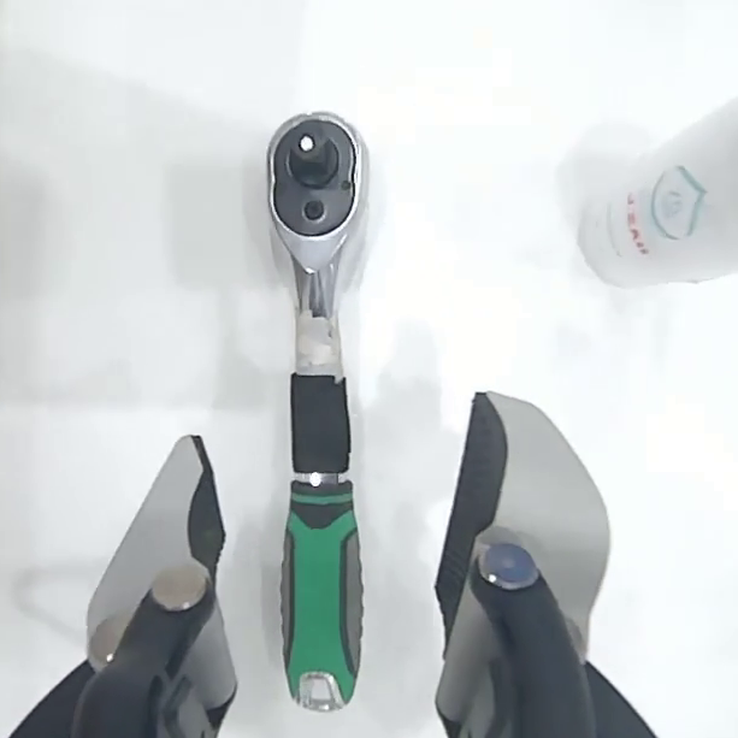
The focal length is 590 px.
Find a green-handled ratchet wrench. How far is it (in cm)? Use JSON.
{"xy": [314, 151], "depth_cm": 17.9}
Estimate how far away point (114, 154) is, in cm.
19.8
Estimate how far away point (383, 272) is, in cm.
20.3
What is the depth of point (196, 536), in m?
0.100
